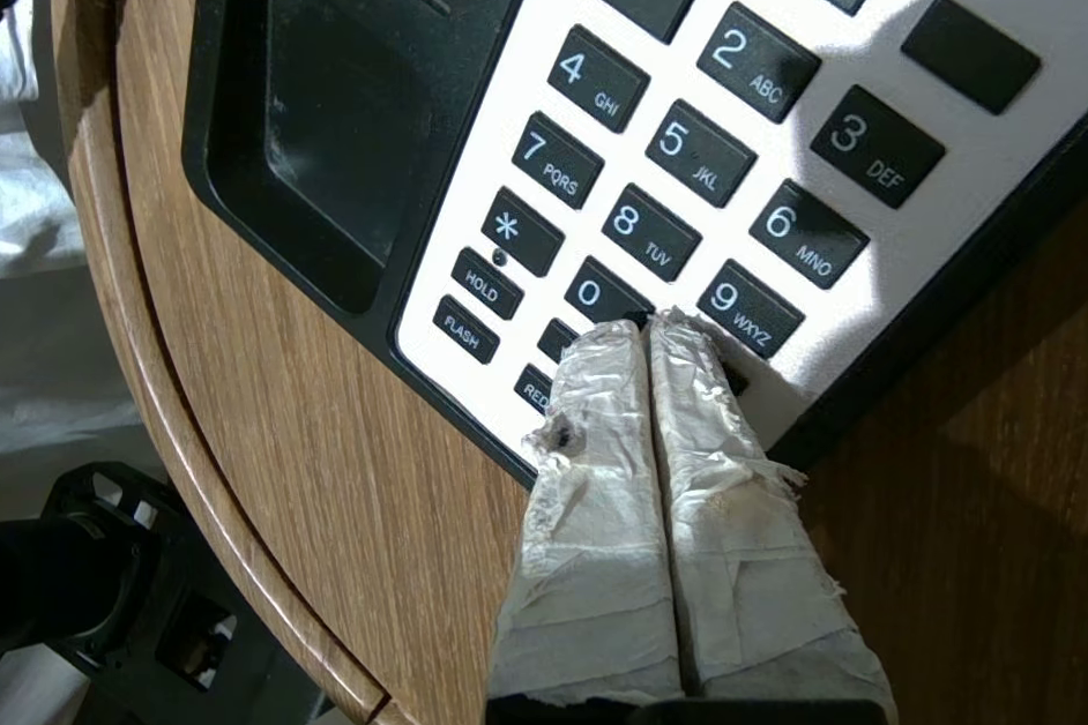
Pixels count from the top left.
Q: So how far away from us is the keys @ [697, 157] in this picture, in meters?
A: The estimated depth of the keys @ [697, 157] from the camera is 0.111 meters.
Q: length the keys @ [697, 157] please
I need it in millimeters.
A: Along its longest axis, the keys @ [697, 157] measures 15 millimeters.
